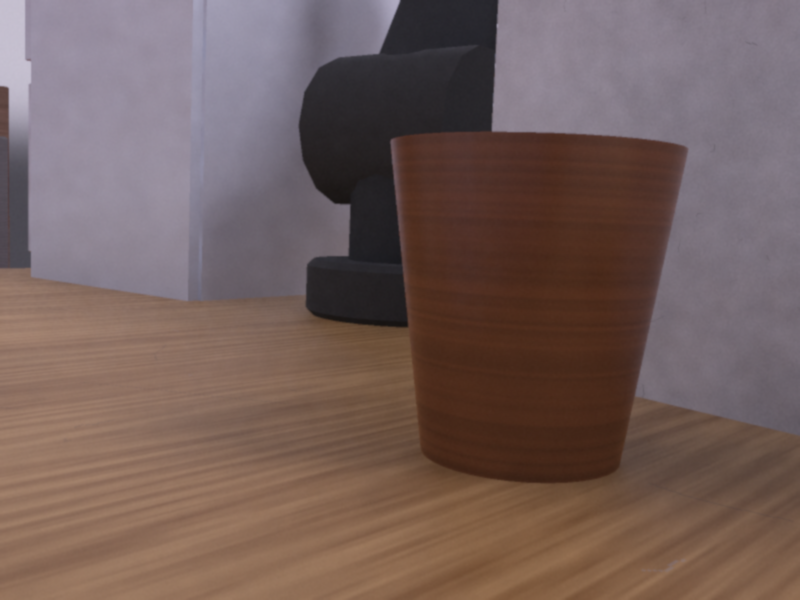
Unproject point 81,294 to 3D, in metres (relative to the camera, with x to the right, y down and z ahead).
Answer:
(-0.223, -0.004, 0.604)

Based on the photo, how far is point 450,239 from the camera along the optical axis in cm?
20.6

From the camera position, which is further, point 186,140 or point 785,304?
point 186,140

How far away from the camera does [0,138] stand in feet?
5.983

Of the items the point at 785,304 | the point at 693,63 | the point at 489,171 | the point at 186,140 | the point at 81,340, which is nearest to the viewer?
the point at 489,171

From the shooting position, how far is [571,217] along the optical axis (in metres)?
0.196

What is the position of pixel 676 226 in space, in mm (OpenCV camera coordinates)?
(99, -26, 307)

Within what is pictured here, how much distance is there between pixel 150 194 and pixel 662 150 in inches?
18.76

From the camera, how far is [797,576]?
0.526 feet

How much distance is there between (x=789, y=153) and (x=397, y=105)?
0.262 meters

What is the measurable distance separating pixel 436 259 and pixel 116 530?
0.309ft

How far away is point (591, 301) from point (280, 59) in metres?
0.480

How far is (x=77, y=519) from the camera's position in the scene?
17.4 centimetres

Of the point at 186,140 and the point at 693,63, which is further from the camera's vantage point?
the point at 186,140

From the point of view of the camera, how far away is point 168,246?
0.601m

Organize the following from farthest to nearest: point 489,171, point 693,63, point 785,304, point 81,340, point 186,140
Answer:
point 186,140 → point 81,340 → point 693,63 → point 785,304 → point 489,171

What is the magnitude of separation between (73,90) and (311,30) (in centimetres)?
19.3

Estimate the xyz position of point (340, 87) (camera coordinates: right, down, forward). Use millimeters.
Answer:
(-36, -128, 520)

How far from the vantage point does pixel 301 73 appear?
0.646m

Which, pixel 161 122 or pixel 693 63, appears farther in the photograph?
pixel 161 122

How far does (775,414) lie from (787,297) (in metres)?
0.038

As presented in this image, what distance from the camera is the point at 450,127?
482 mm

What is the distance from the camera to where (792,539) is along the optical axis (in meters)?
0.180
